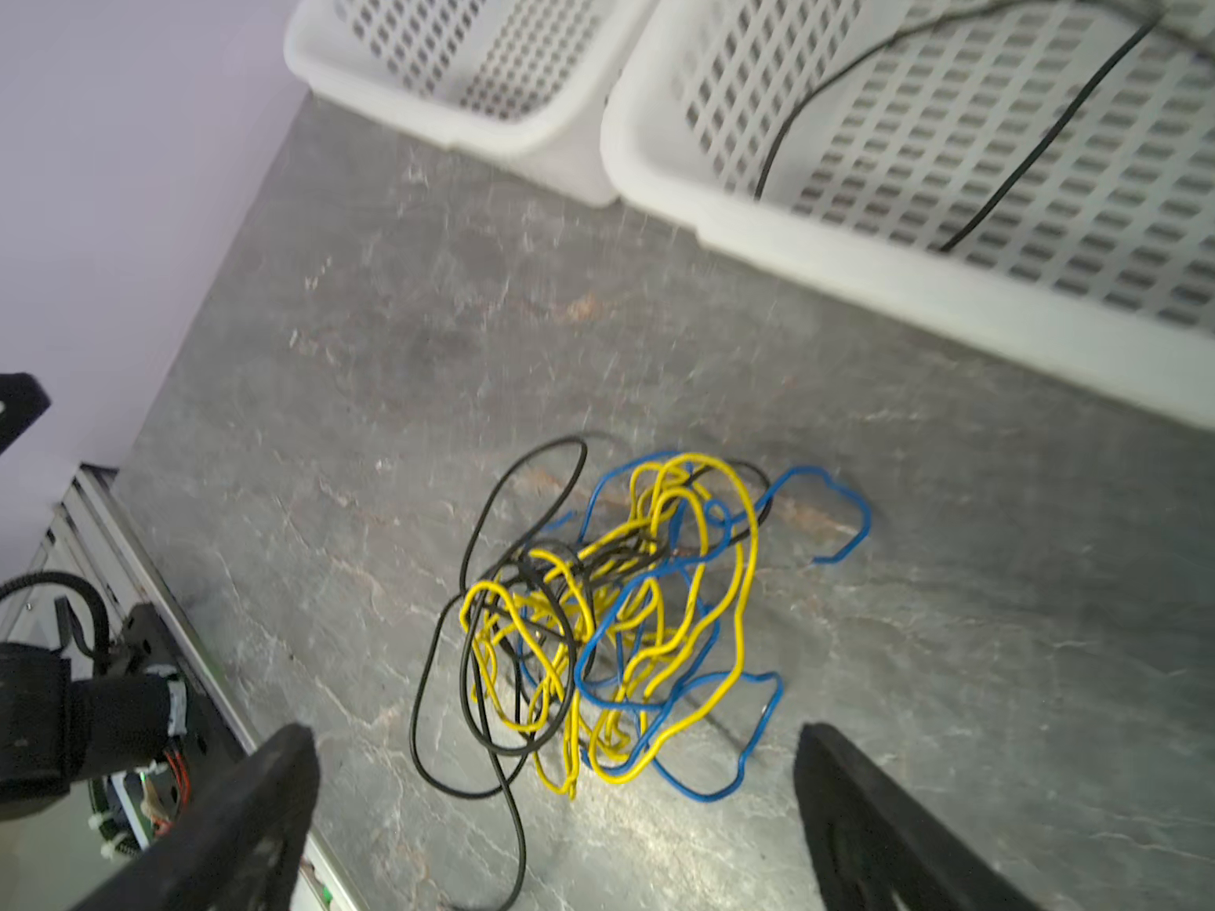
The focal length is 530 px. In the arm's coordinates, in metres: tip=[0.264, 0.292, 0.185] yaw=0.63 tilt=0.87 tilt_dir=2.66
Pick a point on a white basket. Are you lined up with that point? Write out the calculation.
White basket: at (1123, 276)
Where the gripper would land if lowered straight down: (722, 672)
Error right in the picture ≈ 0.162 m
Error up in the picture ≈ 0.138 m
Picture right, in the arm's axes = (cos(yaw), sin(yaw)) = (cos(0.63), sin(0.63)) = (0.808, 0.589)
Picture up, in the arm's axes = (-sin(yaw), cos(yaw)) = (-0.589, 0.808)
Move = error right · picture right + error up · picture up = 0.162 · (0.808, 0.589) + 0.138 · (-0.589, 0.808) = (0.050, 0.207) m
Goal = tip + move = (0.264, 0.292) + (0.050, 0.207) = (0.314, 0.499) m
Distance to move = √(0.050² + 0.207²) = 0.213 m
Lined up (within 0.02 m)? 0.213 ≥ 0.02, so no
